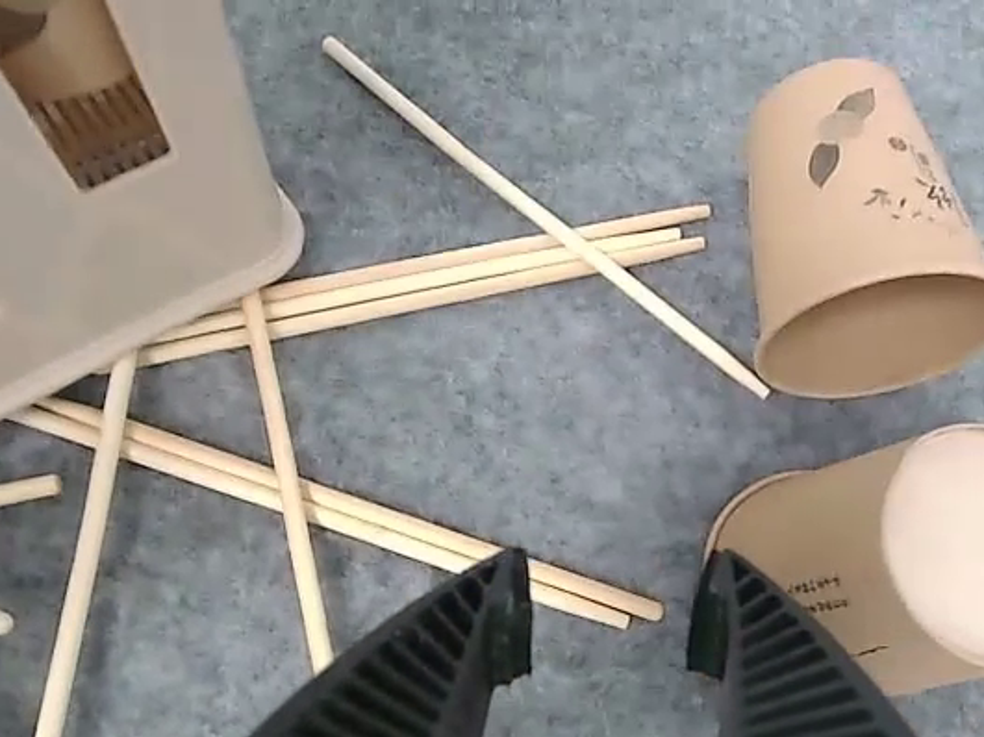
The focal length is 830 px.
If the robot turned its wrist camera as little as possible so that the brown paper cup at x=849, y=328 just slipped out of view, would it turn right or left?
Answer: left
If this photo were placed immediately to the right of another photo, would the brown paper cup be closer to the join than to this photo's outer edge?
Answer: no
